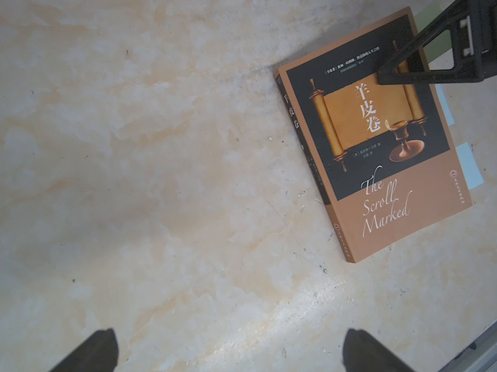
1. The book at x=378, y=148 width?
15.8 centimetres
